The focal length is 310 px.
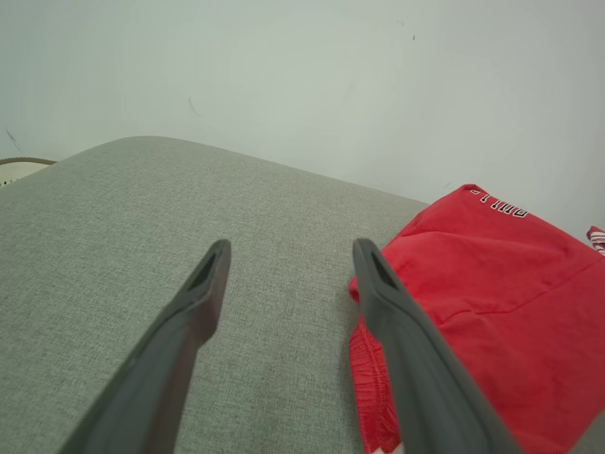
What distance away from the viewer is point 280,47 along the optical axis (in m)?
0.54

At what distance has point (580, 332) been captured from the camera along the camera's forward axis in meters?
0.20

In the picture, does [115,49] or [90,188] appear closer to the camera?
[90,188]

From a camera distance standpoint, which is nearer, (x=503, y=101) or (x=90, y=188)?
(x=90, y=188)

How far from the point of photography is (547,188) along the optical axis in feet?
2.09

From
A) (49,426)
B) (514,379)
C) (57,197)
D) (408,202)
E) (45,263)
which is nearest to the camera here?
(49,426)

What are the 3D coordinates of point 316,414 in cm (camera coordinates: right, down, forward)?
(0.7, 10.7, 17.7)

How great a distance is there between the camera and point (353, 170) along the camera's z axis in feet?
2.10

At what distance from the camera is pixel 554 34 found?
0.51 meters

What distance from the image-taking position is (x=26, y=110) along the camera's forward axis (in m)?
0.61

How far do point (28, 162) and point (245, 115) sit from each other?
0.52 meters

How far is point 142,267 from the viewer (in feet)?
0.73

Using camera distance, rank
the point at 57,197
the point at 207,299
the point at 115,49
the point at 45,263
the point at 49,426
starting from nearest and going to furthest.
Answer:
the point at 207,299 → the point at 49,426 → the point at 45,263 → the point at 57,197 → the point at 115,49

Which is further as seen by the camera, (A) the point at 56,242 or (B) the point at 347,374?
(A) the point at 56,242

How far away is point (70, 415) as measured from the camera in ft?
0.48

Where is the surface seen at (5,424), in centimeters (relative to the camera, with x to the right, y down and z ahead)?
(-14.4, 9.7, 13.5)

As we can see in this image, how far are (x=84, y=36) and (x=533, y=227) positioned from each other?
2.533 feet

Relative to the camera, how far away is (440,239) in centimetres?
25.4

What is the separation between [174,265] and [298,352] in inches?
4.42

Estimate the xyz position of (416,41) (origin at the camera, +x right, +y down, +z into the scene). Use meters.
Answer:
(0.198, -0.322, 0.527)

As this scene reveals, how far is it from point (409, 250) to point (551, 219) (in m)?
0.61

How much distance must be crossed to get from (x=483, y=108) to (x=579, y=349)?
50.5 centimetres

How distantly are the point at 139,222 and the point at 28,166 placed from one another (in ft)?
2.09
